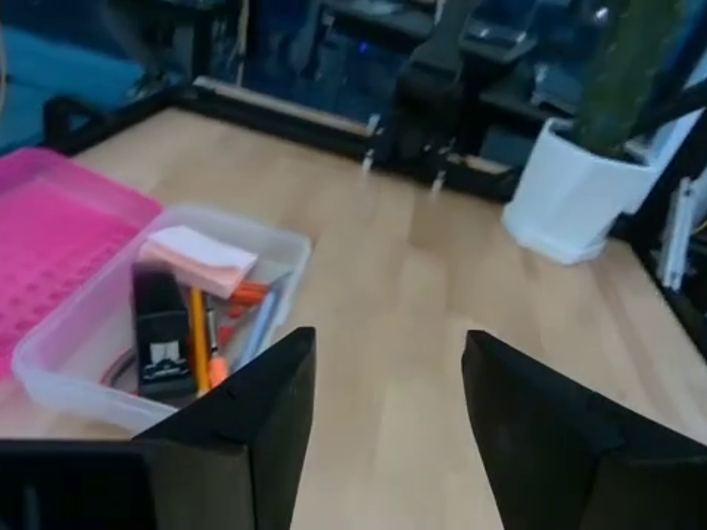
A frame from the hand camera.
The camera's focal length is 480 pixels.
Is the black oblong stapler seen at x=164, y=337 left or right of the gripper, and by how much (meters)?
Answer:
0.124 meters left
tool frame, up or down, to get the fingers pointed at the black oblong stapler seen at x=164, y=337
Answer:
down
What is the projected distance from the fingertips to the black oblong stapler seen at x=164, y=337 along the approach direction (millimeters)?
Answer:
about 165 millimeters
